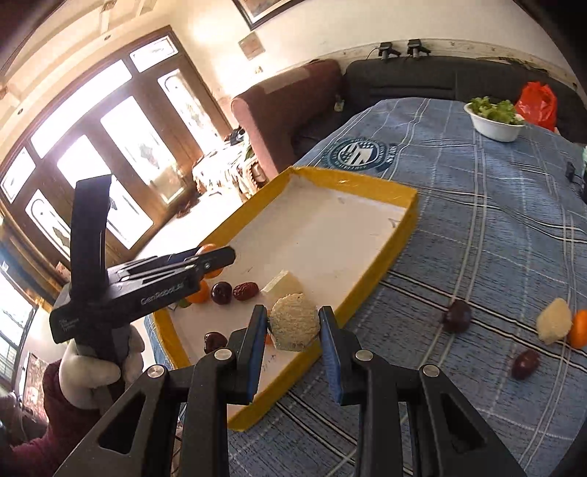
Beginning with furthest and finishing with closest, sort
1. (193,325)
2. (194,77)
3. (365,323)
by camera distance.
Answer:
(194,77), (193,325), (365,323)

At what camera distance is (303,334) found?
0.338 ft

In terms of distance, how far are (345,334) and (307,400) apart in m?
0.12

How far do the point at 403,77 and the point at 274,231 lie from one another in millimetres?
1436

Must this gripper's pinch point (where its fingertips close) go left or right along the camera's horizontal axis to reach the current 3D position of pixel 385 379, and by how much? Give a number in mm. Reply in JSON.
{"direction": "right", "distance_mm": 30}

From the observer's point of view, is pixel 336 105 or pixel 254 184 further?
pixel 254 184

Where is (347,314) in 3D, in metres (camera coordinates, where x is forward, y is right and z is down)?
(0.187, 0.050, 0.053)

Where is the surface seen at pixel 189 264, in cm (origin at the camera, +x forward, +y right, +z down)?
(16.2, -7.8, 0.8)

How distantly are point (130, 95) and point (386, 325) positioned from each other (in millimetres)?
3390

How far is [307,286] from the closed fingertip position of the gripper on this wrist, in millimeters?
120

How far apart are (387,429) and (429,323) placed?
16.4cm

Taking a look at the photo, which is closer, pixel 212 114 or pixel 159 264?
pixel 159 264

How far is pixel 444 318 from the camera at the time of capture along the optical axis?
0.516 feet

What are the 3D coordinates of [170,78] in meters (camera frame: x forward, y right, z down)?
(2.052, -1.638, -2.401)

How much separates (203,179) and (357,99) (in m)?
1.87

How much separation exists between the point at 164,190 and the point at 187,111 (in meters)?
1.18

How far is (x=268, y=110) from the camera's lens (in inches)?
45.83

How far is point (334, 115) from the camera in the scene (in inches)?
50.82

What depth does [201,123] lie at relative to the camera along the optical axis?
2.68 m

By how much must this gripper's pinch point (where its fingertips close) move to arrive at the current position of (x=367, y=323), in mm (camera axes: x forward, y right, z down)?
(67, 71, 29)

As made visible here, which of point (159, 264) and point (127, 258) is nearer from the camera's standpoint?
point (159, 264)

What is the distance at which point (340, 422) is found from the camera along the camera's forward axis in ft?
0.47

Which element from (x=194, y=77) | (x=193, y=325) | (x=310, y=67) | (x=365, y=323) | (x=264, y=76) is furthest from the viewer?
(x=194, y=77)

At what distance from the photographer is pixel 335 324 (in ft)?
0.32

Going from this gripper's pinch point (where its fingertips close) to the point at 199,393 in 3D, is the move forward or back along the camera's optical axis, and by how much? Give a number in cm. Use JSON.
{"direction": "back", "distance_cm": 7.5}

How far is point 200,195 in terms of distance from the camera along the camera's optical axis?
109.09 inches

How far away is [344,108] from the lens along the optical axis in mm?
1329
